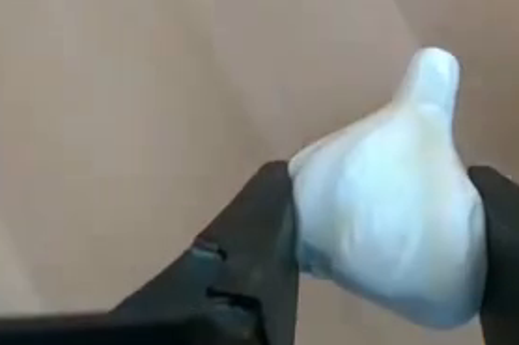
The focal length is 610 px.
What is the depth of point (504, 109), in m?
0.129
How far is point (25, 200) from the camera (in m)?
0.179
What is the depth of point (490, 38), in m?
0.128
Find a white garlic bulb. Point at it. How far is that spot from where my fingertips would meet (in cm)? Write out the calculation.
Where the fingertips would meet: pixel (390, 196), depth ≈ 10.9 cm
White garlic bulb: pixel (389, 202), depth ≈ 8.6 cm
Ahead = object depth - fingertip depth = 8.6 - 10.9 = -2.3 cm
Right of the fingertips ≈ -0.2 cm
Down from the fingertips ≈ -0.3 cm
Total distance = √(ahead² + right² + down²) = √((-2.3)² + (-0.2)² + (-0.3)²) = 2.3 cm
